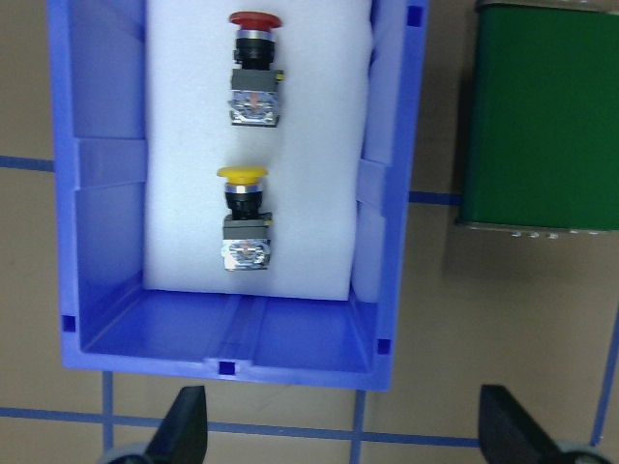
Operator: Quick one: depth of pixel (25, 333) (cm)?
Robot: 41 cm
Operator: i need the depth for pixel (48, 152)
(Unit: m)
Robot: 0.38 m
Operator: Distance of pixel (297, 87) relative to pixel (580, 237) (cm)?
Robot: 29 cm
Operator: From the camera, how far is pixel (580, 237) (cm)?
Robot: 41 cm
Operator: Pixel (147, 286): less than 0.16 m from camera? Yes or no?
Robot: No
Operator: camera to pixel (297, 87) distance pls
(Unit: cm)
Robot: 35 cm
